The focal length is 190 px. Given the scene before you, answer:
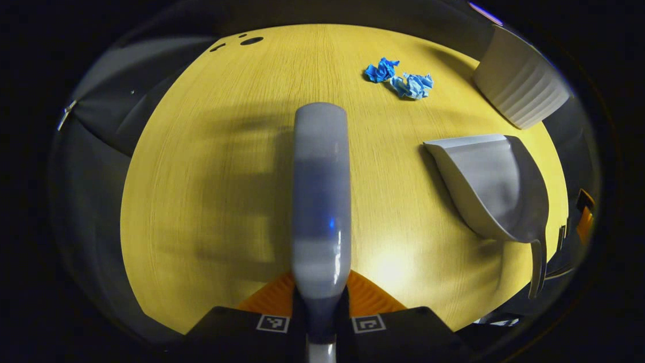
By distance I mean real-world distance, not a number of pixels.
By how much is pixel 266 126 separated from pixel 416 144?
16.3 cm

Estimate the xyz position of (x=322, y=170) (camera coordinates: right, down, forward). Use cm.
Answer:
(0.0, -0.7, 11.1)

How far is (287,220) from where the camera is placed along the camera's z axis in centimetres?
14.9

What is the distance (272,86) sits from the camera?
0.668ft

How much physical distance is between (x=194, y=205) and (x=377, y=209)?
0.176 metres

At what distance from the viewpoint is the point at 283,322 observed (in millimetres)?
58

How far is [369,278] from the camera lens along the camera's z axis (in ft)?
0.449

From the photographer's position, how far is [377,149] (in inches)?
6.92

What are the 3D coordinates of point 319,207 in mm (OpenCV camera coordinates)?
(-1, 17, 105)

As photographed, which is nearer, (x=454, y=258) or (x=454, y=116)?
(x=454, y=258)

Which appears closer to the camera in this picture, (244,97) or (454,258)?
(454,258)

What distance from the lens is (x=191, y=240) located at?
136 mm

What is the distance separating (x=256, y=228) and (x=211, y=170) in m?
0.083

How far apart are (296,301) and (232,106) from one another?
23.4 cm

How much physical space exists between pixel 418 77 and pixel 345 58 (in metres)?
0.123

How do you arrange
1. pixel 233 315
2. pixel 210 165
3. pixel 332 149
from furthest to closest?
pixel 210 165 → pixel 332 149 → pixel 233 315

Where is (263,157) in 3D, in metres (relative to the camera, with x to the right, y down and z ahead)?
(-0.056, -0.026, 0.167)

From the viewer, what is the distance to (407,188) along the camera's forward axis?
0.535 ft

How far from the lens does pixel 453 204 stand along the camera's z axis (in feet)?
0.518

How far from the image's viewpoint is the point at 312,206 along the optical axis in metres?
0.105

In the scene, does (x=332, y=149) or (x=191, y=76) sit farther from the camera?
(x=191, y=76)

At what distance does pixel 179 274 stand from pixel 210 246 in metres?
0.061

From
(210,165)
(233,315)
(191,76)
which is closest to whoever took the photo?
(233,315)
